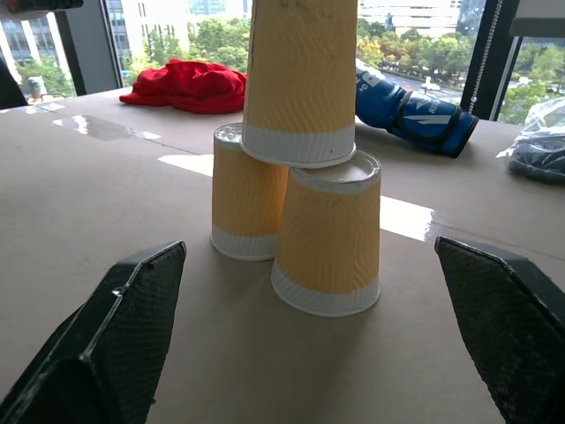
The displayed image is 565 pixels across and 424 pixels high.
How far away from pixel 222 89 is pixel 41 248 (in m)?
0.400

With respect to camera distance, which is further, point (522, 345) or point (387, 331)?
point (387, 331)

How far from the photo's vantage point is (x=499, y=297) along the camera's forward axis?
0.073 metres

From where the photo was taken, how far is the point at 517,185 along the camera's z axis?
14.26 inches

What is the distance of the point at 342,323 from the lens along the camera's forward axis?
0.642 ft

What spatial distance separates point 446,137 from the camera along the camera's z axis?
1.350ft

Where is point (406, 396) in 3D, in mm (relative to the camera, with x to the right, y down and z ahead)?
(58, 83, 158)

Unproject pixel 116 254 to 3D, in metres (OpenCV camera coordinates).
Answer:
(-0.116, 0.030, 0.250)

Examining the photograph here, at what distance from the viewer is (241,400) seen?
0.155 m

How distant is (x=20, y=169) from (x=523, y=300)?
46.5 cm

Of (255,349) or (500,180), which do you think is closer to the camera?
(255,349)

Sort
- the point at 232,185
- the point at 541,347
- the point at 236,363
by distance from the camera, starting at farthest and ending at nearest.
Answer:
the point at 232,185 → the point at 236,363 → the point at 541,347

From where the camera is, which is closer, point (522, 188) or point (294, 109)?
point (294, 109)

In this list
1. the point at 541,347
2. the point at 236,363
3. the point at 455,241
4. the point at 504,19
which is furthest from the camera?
the point at 504,19

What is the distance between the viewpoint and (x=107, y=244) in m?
0.262

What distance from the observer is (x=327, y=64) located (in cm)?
17.2

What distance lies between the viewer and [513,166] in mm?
384

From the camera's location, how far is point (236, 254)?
0.803 feet

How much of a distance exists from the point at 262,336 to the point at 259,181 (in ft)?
0.315

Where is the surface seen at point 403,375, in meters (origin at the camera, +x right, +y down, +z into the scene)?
(0.060, 0.078, 0.167)

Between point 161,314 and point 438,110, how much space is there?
1.400 feet

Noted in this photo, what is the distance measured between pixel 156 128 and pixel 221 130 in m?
0.316

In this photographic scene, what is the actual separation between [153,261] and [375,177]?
0.134m
